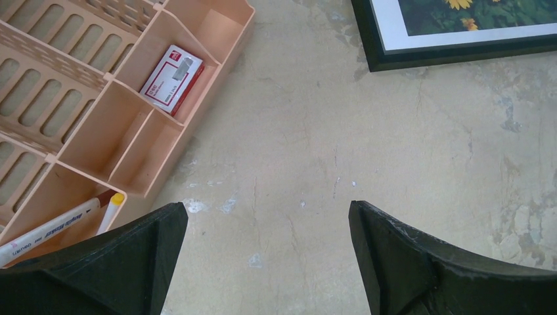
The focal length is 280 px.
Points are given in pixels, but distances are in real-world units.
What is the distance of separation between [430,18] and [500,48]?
121 millimetres

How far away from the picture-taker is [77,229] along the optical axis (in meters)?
0.284

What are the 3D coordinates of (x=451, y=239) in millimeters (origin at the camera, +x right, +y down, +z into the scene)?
(221, 103, 367)

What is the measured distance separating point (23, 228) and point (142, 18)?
0.712ft

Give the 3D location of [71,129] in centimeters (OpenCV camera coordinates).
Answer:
(-23.0, -3.3, 30.4)

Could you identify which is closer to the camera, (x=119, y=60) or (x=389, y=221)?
(x=389, y=221)

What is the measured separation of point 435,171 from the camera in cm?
37.9

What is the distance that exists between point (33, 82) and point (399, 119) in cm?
43.9

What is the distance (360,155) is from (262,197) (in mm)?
137

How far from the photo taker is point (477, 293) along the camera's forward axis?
0.056 meters

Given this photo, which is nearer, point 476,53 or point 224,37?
point 224,37

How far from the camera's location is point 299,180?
343mm

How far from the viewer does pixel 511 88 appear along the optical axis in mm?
428

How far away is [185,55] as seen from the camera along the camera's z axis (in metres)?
0.300

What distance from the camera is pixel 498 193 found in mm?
391

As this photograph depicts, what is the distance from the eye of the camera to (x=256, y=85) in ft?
1.163

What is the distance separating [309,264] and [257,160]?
136 mm

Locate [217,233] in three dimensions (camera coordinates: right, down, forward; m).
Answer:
(-0.074, 0.082, 0.316)

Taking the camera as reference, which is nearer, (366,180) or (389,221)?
(389,221)

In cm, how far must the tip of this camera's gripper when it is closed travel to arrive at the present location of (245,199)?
18.4

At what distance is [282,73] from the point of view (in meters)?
0.364

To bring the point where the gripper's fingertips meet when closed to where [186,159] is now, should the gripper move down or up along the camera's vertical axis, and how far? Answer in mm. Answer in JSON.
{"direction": "up", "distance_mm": 26}

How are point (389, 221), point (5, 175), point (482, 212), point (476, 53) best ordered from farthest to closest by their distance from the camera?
point (476, 53) > point (482, 212) > point (5, 175) > point (389, 221)

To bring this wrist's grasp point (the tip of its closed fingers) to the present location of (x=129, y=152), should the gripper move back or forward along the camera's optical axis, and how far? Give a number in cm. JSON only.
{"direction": "forward", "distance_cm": 11.1}

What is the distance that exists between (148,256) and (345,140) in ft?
0.967

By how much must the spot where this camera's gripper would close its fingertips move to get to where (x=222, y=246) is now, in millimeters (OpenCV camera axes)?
(-59, 71, 166)

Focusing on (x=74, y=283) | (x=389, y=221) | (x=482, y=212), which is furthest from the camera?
(x=482, y=212)
